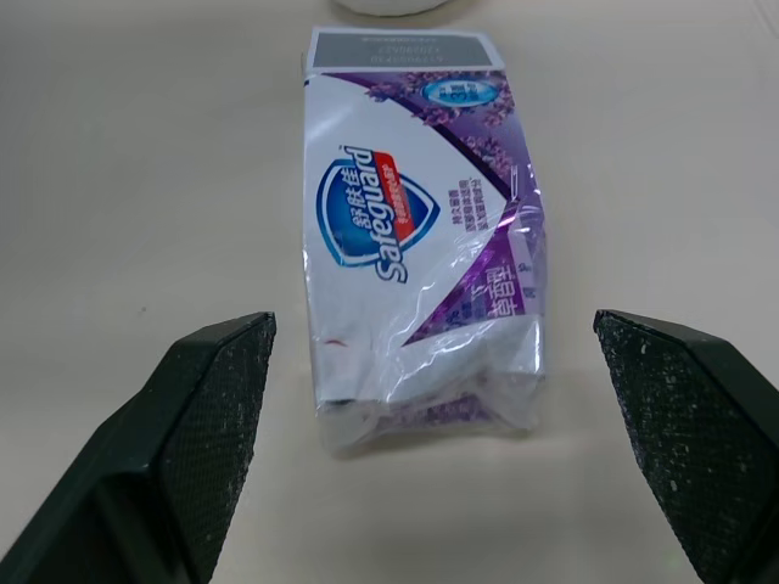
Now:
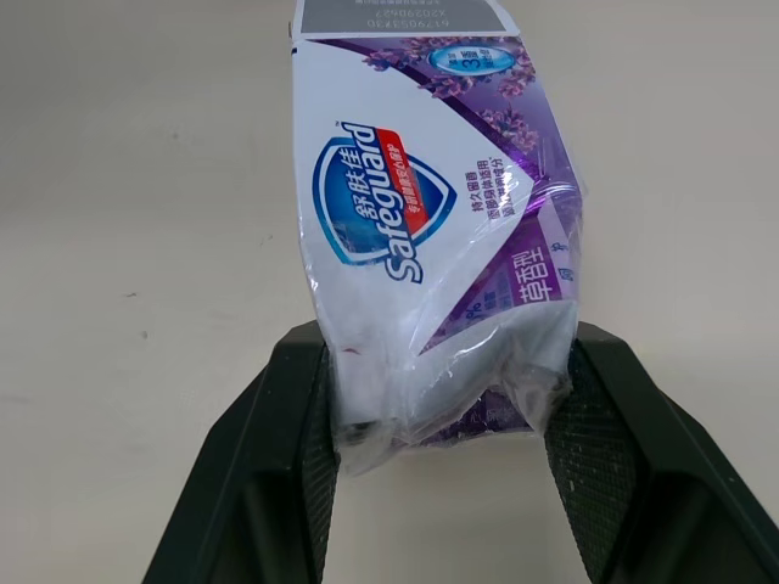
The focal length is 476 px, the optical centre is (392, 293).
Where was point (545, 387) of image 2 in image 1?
moved
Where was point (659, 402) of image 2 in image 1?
on the gripper
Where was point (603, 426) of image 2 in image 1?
on the gripper
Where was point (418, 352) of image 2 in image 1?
moved
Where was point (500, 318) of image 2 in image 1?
moved
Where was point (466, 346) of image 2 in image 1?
moved
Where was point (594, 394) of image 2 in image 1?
on the gripper
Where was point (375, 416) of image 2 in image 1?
moved
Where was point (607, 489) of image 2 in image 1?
on the gripper
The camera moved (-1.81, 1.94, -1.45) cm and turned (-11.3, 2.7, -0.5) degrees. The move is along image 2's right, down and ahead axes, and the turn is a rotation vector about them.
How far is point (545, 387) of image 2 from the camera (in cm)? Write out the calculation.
Match in image 1: it moved, so can't triangulate
Depth by eye ≈ 7.8 cm
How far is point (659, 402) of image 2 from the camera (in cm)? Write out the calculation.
Match in image 1: it moves with the camera, so can't triangulate
Depth by eye ≈ 6.5 cm
